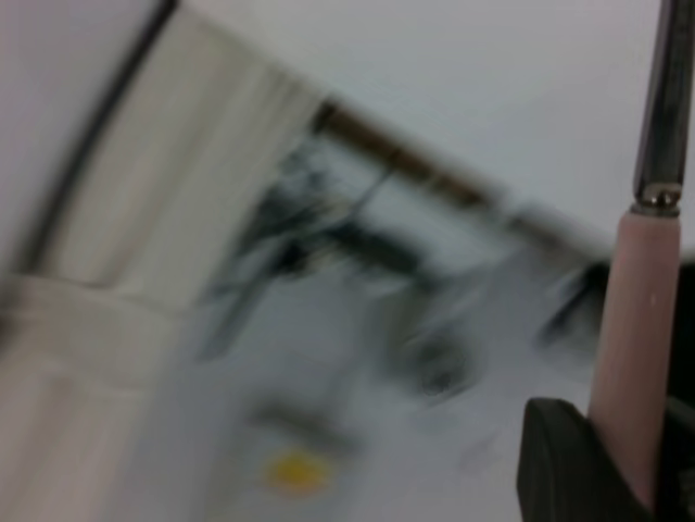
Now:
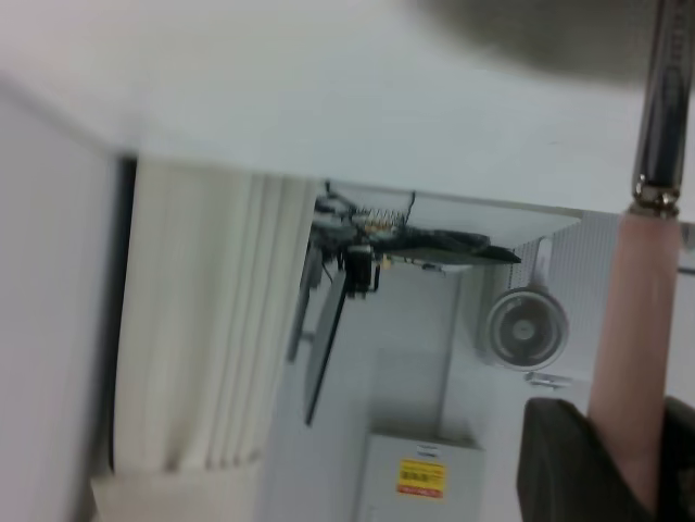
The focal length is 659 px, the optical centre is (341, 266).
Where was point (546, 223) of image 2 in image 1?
[486, 250]
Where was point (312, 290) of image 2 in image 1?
[247, 253]
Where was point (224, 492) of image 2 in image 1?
[143, 328]
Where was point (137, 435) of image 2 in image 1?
[87, 244]
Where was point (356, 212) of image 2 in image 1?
[326, 180]
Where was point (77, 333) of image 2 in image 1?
[72, 130]
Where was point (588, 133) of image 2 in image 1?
[581, 91]
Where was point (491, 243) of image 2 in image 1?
[427, 263]
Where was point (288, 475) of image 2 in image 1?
[150, 427]
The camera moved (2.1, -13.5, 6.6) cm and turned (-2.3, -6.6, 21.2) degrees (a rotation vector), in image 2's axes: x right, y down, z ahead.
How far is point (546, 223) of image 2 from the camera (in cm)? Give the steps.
In image 1: (486, 250)
Lens distortion: small
With the camera's turn undone = (486, 250) rotated by (2.3, 6.6, -21.2) degrees = (546, 156)
Disparity in y = 156 - 223 = -67 px
Pixels from centre = 156 - 266 = -110 px
Depth = (focal length · move down - pixels from centre · move ahead) / disparity = (659 · (-13.5) - (-110) · 6.6) / (-67) = (-8896.5 - (-726)) / (-67) = -8170.5 / (-67) = 121.9 cm
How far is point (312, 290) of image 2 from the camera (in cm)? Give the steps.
In image 1: (247, 253)
Lens distortion: small
With the camera's turn undone = (247, 253) rotated by (2.3, 6.6, -21.2) degrees = (319, 248)
Disparity in y = 248 - 290 = -42 px
Pixels from centre = 248 - 266 = -18 px
Depth = (focal length · move down - pixels from centre · move ahead) / disparity = (659 · (-13.5) - (-18) · 6.6) / (-42) = (-8896.5 - (-118.8)) / (-42) = -8777.7 / (-42) = 209.0 cm
